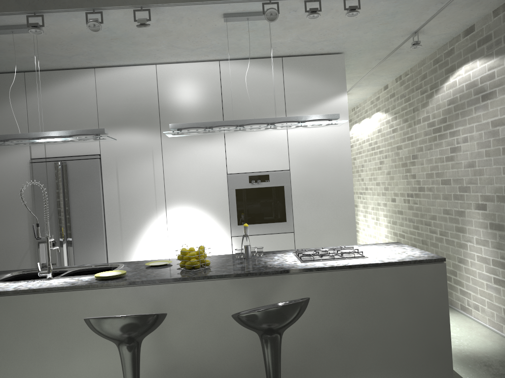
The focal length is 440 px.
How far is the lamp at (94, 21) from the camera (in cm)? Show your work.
Opposite edges: (93, 10), (93, 32)
Real size ≈ 16.5 cm
Size in the image = 32 − 10 = 22 px
Distance = focal length × real size ÷ size in the image = 440 × 16.5 ÷ 22 = 330.0 cm
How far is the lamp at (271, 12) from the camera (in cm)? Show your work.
Opposite edges: (270, 0), (270, 22)
Real size ≈ 17.5 cm
Size in the image = 22 − 0 = 22 px
Distance = focal length × real size ÷ size in the image = 440 × 17.5 ÷ 22 = 350.0 cm
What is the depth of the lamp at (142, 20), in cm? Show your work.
Opposite edges: (141, 7), (141, 27)
Real size ≈ 15.9 cm
Size in the image = 27 − 7 = 20 px
Distance = focal length × real size ÷ size in the image = 440 × 15.9 ÷ 20 = 349.8 cm
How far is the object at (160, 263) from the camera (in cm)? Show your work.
Opposite edges: (145, 265), (171, 261)
Real size ≈ 21.2 cm
Size in the image = √((171 − 145)² + (265 − 261)²) = 26 px
Distance = focal length × real size ÷ size in the image = 440 × 21.2 ÷ 26 = 358.8 cm
